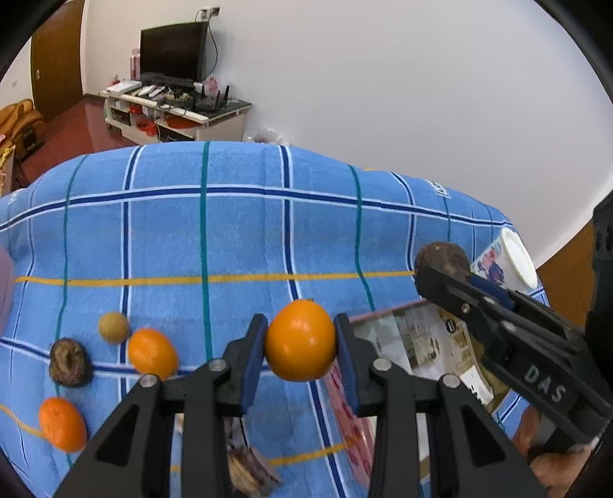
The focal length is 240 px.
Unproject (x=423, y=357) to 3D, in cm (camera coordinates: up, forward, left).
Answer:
(-10.0, 20.7, -13.0)

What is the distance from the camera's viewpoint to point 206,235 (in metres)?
0.197

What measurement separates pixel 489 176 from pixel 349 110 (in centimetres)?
77.6

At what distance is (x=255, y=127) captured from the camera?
128.7 centimetres

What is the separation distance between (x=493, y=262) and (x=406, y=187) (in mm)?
160

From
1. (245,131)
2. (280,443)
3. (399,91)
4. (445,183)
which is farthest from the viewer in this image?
(245,131)

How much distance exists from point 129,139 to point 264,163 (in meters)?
2.043

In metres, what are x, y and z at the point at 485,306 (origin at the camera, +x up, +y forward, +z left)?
(-0.020, 0.082, -0.086)

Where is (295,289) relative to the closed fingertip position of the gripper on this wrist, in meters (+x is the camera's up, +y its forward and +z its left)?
(0.010, 0.083, 0.004)

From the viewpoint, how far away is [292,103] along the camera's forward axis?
1078 mm

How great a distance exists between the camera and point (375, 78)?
80.0 centimetres

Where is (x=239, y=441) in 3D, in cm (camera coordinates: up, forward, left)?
(-13.4, 13.3, 4.6)

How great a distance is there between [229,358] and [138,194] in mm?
180

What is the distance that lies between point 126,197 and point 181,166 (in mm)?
61

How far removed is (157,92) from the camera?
1.051 meters

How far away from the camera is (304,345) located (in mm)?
96

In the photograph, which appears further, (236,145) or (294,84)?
(294,84)

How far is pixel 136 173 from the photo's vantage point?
17.1cm

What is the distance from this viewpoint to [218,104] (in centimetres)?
101.5

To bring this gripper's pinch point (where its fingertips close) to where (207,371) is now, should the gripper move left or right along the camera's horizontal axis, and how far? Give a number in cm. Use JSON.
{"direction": "left", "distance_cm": 3.3}

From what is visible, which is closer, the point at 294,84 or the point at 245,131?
the point at 294,84

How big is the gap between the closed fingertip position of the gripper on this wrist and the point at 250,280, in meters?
0.089

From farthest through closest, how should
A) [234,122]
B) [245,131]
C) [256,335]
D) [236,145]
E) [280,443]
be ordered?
[245,131] → [234,122] → [236,145] → [280,443] → [256,335]

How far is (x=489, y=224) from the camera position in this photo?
326 millimetres

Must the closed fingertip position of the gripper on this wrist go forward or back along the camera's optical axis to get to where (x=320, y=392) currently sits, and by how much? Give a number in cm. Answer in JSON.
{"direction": "forward", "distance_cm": 4.1}

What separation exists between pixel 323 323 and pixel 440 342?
202mm
